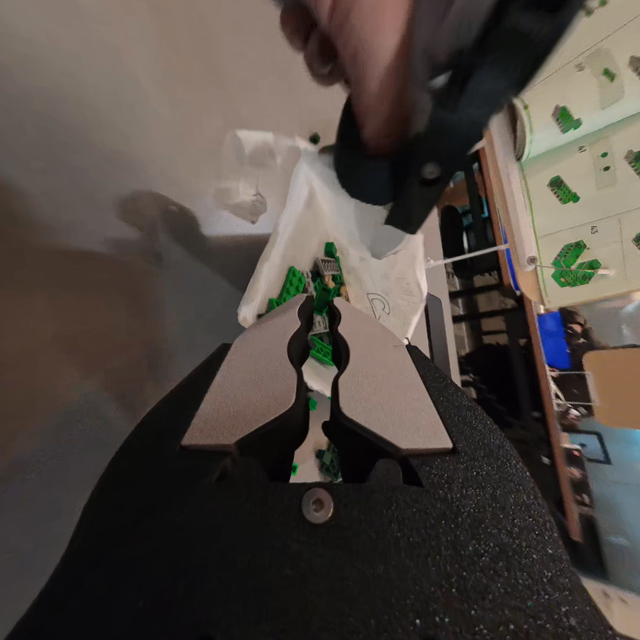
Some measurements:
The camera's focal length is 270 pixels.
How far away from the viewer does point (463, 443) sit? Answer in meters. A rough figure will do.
0.06m
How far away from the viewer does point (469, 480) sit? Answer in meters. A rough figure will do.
0.06m
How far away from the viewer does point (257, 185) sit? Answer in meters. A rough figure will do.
0.18m
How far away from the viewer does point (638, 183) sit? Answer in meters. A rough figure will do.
0.30m
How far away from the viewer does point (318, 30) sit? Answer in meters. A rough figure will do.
0.09m
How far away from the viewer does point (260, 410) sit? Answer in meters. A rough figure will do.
0.07m
